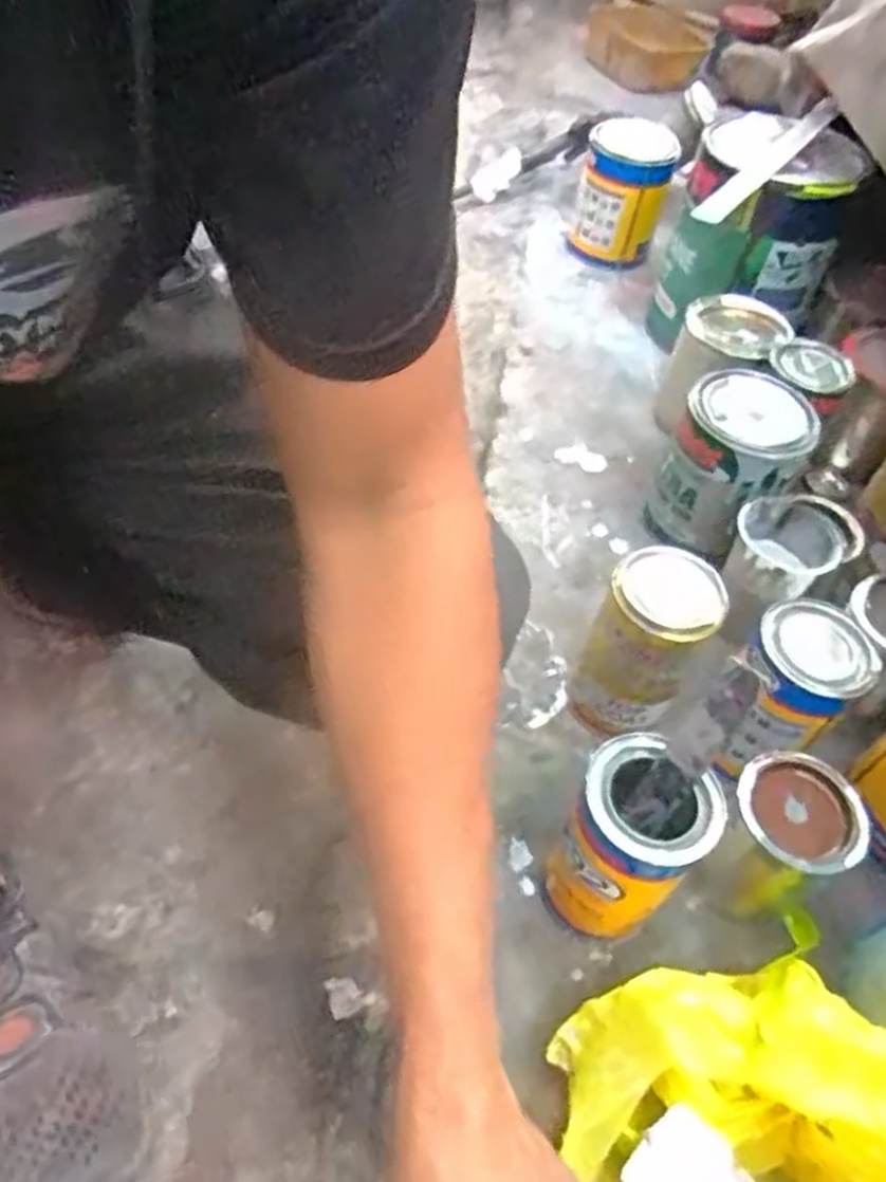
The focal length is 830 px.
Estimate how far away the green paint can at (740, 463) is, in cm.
69.9
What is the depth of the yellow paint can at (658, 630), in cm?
57.9
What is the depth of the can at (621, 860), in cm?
48.7
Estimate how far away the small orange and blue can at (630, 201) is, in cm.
100.8
